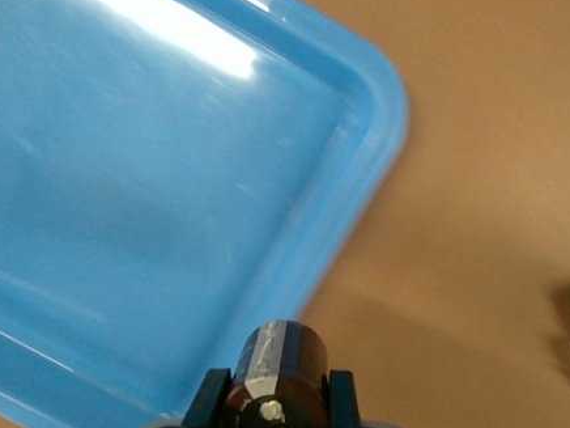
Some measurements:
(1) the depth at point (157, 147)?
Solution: ~27.5 cm
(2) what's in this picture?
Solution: a blurry close view of a blue plastic tray on a tan surface, with a dark brown rounded object between black gripper fingers at the bottom edge.
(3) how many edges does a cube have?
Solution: a cube has 12 edges.
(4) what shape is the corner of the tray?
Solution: rounded
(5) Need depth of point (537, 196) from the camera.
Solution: ~26.8 cm
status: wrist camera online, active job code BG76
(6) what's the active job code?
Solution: BG76
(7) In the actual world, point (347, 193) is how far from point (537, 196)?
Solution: ~10.9 cm
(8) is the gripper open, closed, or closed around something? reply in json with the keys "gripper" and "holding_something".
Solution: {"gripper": "closed around an object", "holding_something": true}
